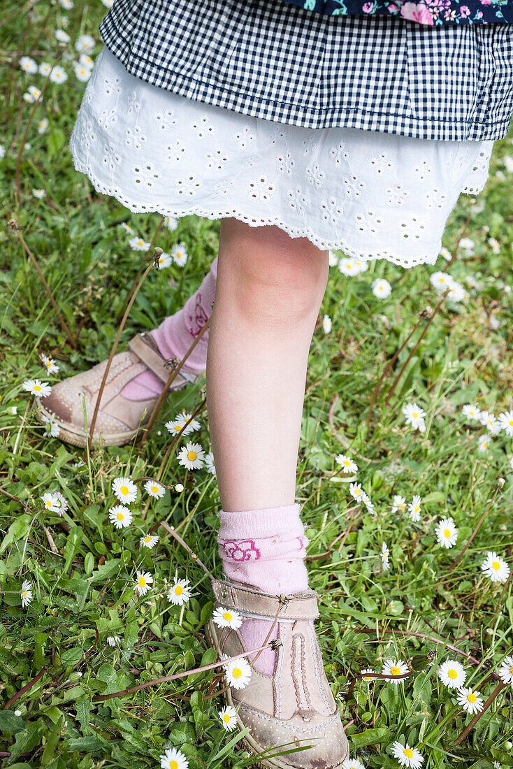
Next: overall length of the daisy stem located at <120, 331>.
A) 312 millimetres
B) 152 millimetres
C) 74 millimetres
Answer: B)
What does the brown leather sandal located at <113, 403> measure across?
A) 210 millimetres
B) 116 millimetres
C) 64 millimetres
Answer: C)
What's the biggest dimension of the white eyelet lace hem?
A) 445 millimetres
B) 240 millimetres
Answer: B)
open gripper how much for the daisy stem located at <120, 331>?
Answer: 2 millimetres.
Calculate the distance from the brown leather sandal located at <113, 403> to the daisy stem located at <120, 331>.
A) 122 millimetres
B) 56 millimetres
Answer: A)
